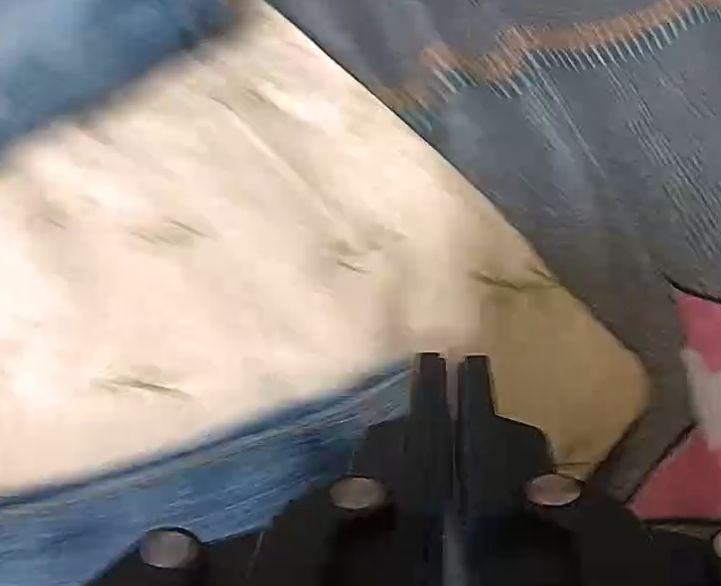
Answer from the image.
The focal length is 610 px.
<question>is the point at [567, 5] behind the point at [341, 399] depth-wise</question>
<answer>yes</answer>
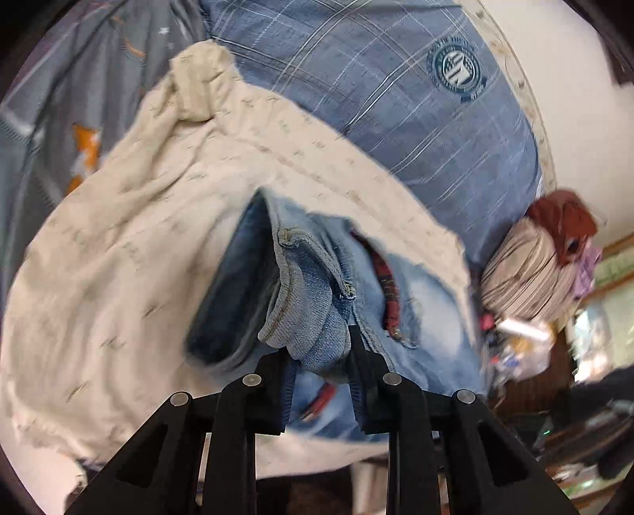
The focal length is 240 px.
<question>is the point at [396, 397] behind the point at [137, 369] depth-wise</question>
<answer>no</answer>
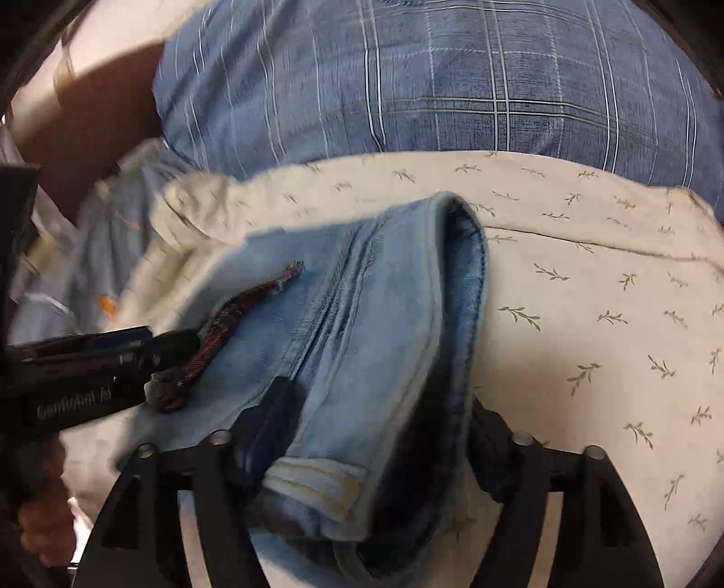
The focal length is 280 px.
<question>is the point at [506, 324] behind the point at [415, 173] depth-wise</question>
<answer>no</answer>
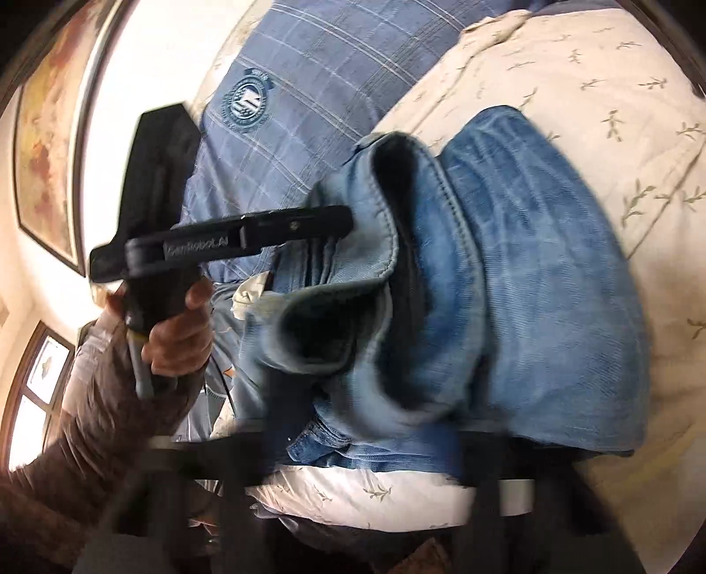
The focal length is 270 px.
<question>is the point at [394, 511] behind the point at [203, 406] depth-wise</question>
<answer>no</answer>
